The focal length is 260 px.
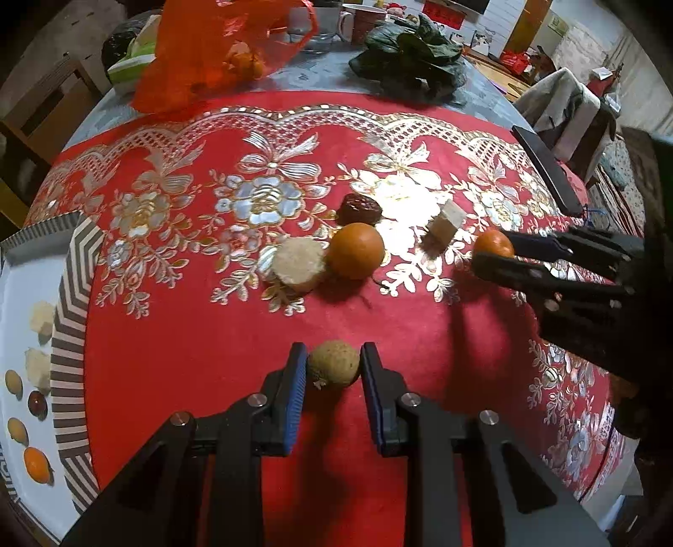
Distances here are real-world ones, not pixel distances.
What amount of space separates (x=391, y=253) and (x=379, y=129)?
0.14 m

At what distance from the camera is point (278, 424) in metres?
0.07

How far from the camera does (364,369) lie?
0.10 metres

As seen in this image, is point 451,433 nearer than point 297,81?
Yes

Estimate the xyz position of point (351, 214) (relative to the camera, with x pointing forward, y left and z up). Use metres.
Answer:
(0.171, -0.012, 0.047)

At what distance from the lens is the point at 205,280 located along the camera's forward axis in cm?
15.3

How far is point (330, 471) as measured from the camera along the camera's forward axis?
0.400 ft

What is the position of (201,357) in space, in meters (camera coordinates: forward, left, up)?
(0.137, 0.080, -0.044)

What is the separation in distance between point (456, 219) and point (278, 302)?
0.427ft

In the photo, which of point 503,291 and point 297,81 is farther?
point 297,81

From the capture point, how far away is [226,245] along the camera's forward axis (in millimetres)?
163

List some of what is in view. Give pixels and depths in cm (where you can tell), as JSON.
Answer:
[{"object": "red date", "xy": [359, 207], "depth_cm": 16.7}, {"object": "striped tray", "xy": [70, 337]}, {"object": "small tan longan", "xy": [335, 364], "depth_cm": 10.8}]

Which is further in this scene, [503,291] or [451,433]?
[503,291]

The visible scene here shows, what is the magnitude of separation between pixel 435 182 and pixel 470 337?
135mm

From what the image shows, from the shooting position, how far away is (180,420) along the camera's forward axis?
6.3 cm

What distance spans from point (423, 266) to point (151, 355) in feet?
0.64

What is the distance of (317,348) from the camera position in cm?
11.5

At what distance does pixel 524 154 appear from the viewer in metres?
0.26
